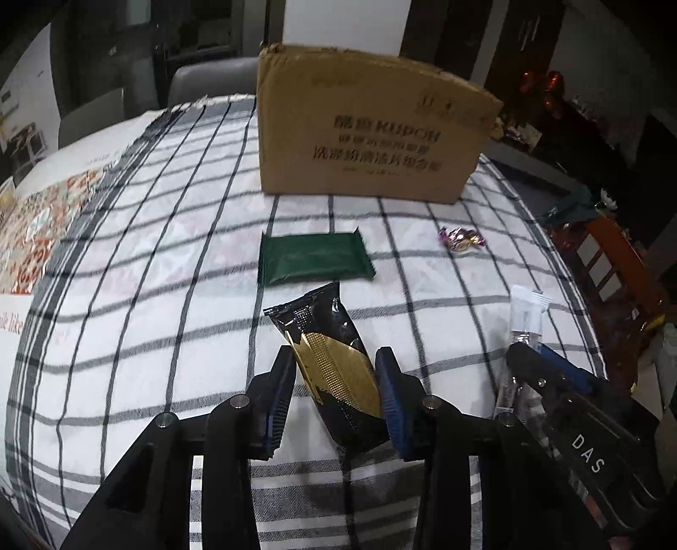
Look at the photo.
<question>Which is farther away in this picture, pixel (311, 345) or pixel (160, 234)?
Options: pixel (160, 234) | pixel (311, 345)</question>
<answer>pixel (160, 234)</answer>
<question>Please tell me the depth of pixel (282, 160) as seen from the camera.
Options: 14 in | 9 in</question>
<answer>9 in</answer>
<question>Give an estimate of the distance between pixel (366, 181) and pixel (434, 135).
Options: 2 in | 3 in</question>
<answer>3 in</answer>
<question>How far is pixel (532, 331) away from pixel (488, 408)?
Options: 6 in | 3 in</question>
<answer>3 in</answer>
<question>Pixel (532, 331) and pixel (366, 181): which of them is farther from the lens?
Options: pixel (366, 181) | pixel (532, 331)</question>
<answer>pixel (366, 181)</answer>
<question>What's the range from the camera to pixel (488, 408)?
Options: 11 in | 6 in | 20 in | 4 in</question>
<answer>6 in</answer>
<question>What distance separates pixel (434, 135) from the camera?
Options: 5 in | 8 in | 12 in | 18 in</question>
<answer>8 in</answer>
